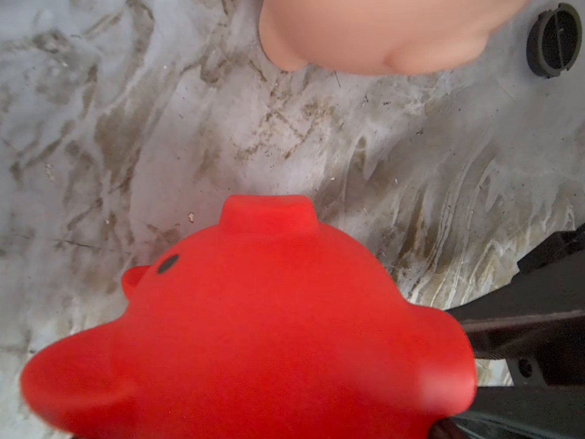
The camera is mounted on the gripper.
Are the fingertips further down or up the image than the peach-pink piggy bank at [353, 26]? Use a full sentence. In the image, the fingertips appear further down.
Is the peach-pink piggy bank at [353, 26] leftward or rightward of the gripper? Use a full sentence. To center on the peach-pink piggy bank at [353, 26], the arm must translate right.
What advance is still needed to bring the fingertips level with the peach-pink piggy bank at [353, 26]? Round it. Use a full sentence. The along-axis distance from the fingertips to the peach-pink piggy bank at [353, 26] works out to 0.04 m.
